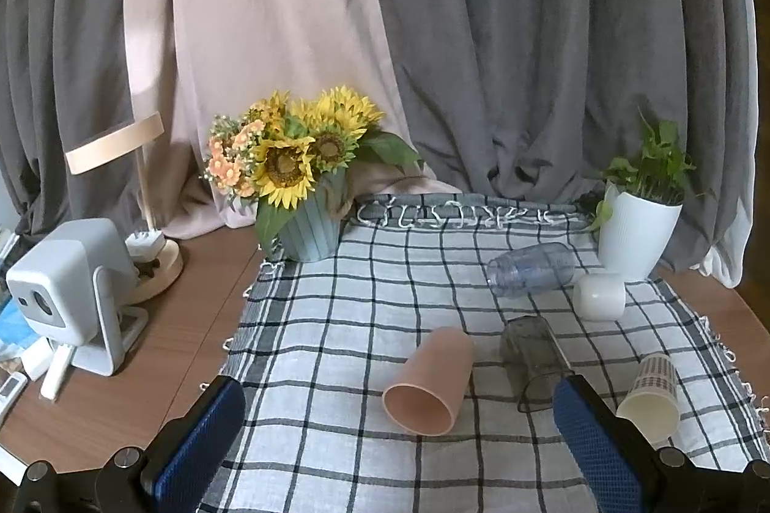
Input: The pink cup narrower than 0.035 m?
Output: nope
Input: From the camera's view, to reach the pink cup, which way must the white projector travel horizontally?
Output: right
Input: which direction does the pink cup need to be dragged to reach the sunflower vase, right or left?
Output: left
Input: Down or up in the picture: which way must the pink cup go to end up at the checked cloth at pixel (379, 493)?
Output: down
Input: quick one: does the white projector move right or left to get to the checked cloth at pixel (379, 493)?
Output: right
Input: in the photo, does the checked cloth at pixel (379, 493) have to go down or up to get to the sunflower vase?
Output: up
